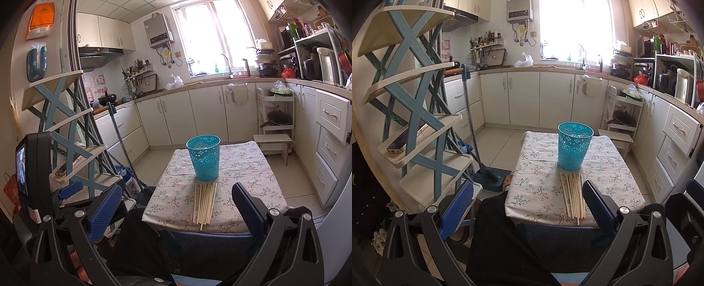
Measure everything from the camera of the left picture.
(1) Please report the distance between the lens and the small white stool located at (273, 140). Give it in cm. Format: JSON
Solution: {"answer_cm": 97}
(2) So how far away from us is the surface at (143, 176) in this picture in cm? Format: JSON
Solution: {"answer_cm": 146}
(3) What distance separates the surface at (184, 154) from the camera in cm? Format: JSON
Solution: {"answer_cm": 78}
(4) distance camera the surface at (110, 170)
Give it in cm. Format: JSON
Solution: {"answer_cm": 59}
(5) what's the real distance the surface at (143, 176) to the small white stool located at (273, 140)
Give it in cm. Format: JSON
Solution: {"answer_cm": 137}
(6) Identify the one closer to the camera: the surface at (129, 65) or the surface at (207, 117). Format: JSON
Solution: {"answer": "surface at (207, 117)"}
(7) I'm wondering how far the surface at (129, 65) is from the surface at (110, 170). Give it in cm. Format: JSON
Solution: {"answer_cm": 209}
